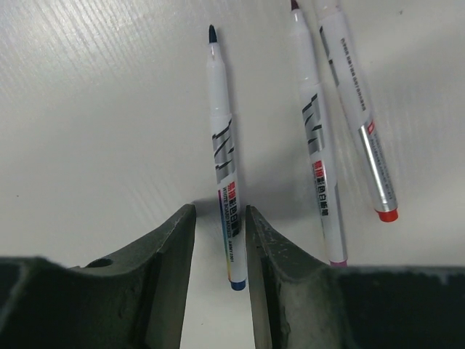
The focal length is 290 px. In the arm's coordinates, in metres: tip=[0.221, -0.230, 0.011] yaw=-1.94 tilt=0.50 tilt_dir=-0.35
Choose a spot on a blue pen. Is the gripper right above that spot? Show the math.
Blue pen: at (227, 182)
Going straight down, the gripper lands at: (234, 212)
Error right in the picture: about -0.003 m
Error up in the picture: about 0.020 m
Picture right, in the arm's axes = (cos(yaw), sin(yaw)) = (cos(-1.94), sin(-1.94)) = (-0.361, -0.933)
Picture up, in the arm's axes = (-sin(yaw), cos(yaw)) = (0.933, -0.361)
Move = error right * picture right + error up * picture up = -0.003 * (-0.361, -0.933) + 0.020 * (0.933, -0.361) = (0.020, -0.004) m
New position = tip + move = (0.221, -0.230) + (0.020, -0.004) = (0.241, -0.234) m
Length of the move = sqrt(0.020^2 + (-0.004)^2) = 0.02040 m
Lined up (within 0.02 m)? 0.02040 >= 0.02, so no
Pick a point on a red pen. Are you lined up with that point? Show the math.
Red pen: at (357, 109)
Going straight down, the gripper lands at: (234, 212)
Error right in the picture: about 0.052 m
Error up in the picture: about 0.053 m
Picture right, in the arm's axes = (cos(yaw), sin(yaw)) = (cos(-1.94), sin(-1.94)) = (-0.361, -0.933)
Picture up, in the arm's axes = (-sin(yaw), cos(yaw)) = (0.933, -0.361)
Move = error right * picture right + error up * picture up = 0.052 * (-0.361, -0.933) + 0.053 * (0.933, -0.361) = (0.031, -0.068) m
New position = tip + move = (0.221, -0.230) + (0.031, -0.068) = (0.252, -0.298) m
Length of the move = sqrt(0.031^2 + (-0.068)^2) = 0.075 m
Lined up (within 0.02 m)? 0.075 >= 0.02, so no
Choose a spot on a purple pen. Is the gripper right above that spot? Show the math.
Purple pen: at (317, 145)
Going straight down, the gripper lands at: (234, 212)
Error right in the picture: about 0.038 m
Error up in the picture: about 0.038 m
Picture right, in the arm's axes = (cos(yaw), sin(yaw)) = (cos(-1.94), sin(-1.94)) = (-0.361, -0.933)
Picture up, in the arm's axes = (-sin(yaw), cos(yaw)) = (0.933, -0.361)
Move = error right * picture right + error up * picture up = 0.038 * (-0.361, -0.933) + 0.038 * (0.933, -0.361) = (0.022, -0.049) m
New position = tip + move = (0.221, -0.230) + (0.022, -0.049) = (0.243, -0.279) m
Length of the move = sqrt(0.022^2 + (-0.049)^2) = 0.054 m
Lined up (within 0.02 m)? 0.054 >= 0.02, so no
